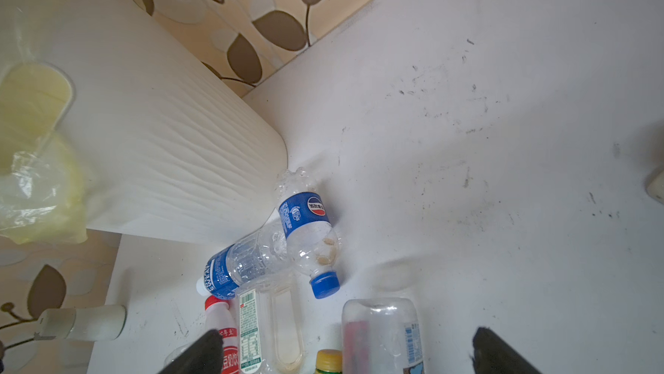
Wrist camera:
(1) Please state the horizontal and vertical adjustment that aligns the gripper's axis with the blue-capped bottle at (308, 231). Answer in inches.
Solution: left: 1.7 / down: 2.7
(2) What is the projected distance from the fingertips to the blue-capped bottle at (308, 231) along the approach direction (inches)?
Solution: 7.1
